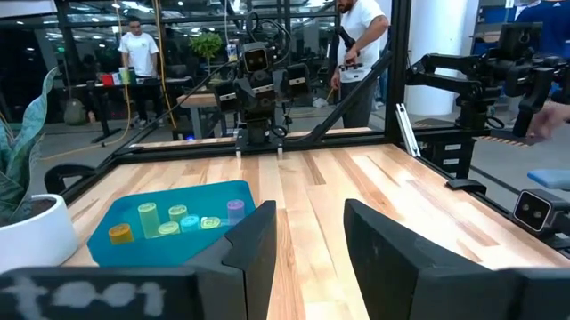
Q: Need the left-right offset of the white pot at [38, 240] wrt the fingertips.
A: 12.5 in left to line up with the white pot at [38, 240].
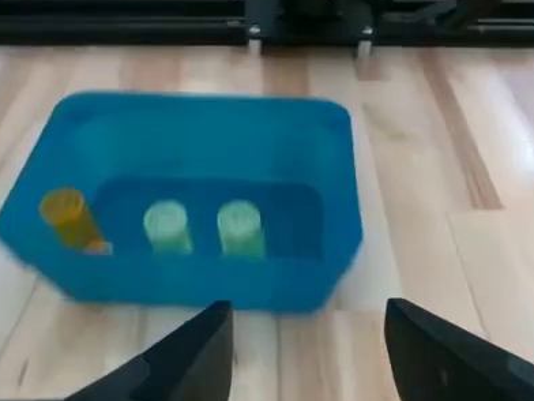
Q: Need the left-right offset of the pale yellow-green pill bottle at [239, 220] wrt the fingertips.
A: 1.1 in left to line up with the pale yellow-green pill bottle at [239, 220].
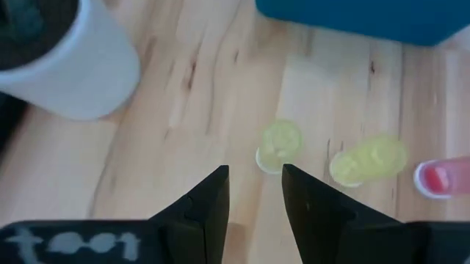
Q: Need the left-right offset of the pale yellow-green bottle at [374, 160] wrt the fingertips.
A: 2.4 in right to line up with the pale yellow-green bottle at [374, 160].
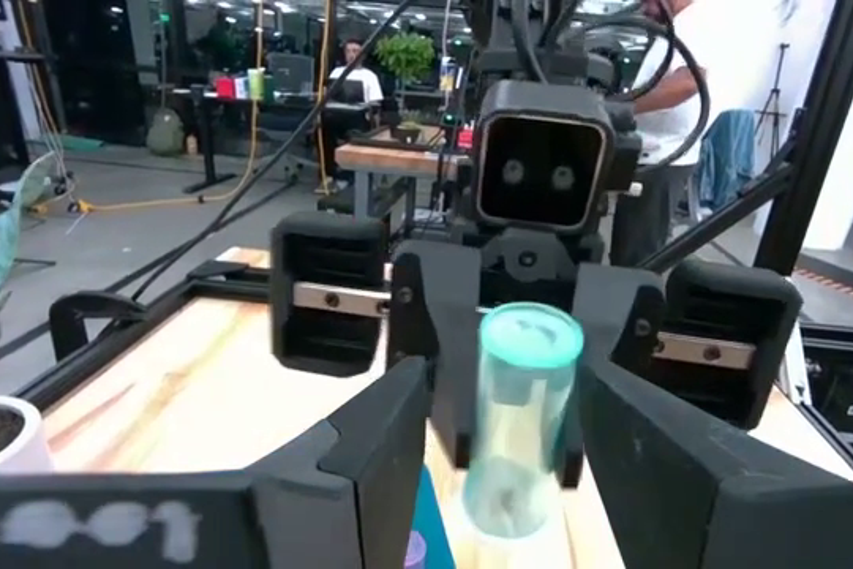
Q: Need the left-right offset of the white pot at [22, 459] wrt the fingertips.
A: 11.0 in left to line up with the white pot at [22, 459].
